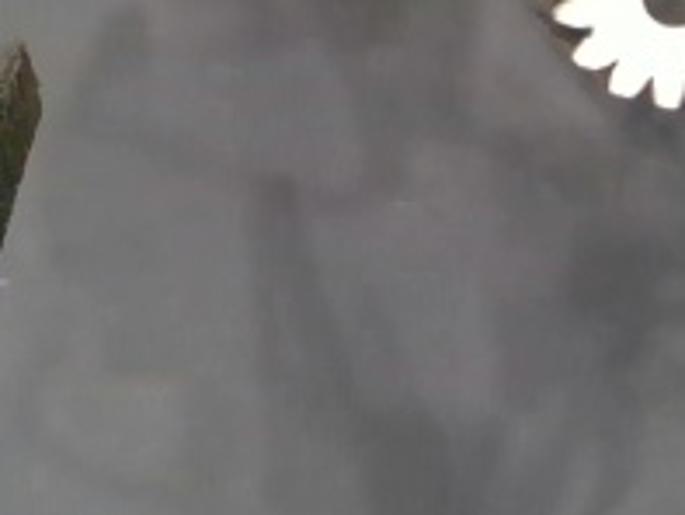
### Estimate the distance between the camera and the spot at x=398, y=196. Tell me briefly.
It's roughly 0.22 m from the lens.

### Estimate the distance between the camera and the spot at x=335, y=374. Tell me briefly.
It's roughly 0.24 m from the lens.

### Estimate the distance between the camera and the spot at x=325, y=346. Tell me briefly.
It's roughly 0.23 m from the lens.

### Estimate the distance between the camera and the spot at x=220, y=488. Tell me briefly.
It's roughly 0.24 m from the lens.

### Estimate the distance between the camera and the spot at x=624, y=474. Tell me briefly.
It's roughly 0.25 m from the lens.

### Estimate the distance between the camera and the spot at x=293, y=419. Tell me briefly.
It's roughly 0.24 m from the lens.

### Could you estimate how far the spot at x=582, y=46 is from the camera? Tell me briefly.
Its depth is about 0.19 m.

